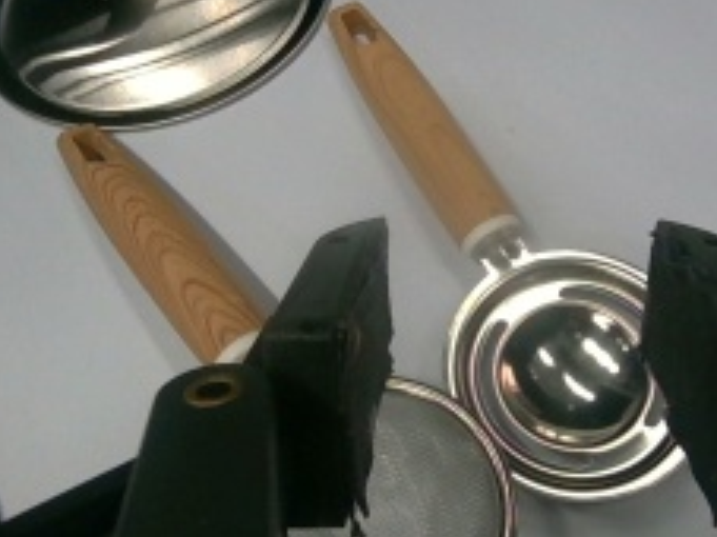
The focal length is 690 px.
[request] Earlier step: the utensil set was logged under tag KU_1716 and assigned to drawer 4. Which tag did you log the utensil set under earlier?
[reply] The utensil set was logged under tag KU_1716.
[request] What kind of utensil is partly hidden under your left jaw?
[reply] A fine mesh strainer is partly hidden under the left jaw.
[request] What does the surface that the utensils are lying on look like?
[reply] A plain, pale grey-white surface
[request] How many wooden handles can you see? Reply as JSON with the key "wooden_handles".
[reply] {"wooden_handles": 2}
[request] Which has the larger depth value, the point at (x=604, y=64) or the spoon at (x=570, y=377)? Tell me briefly.
[reply] Farther: the point at (x=604, y=64)
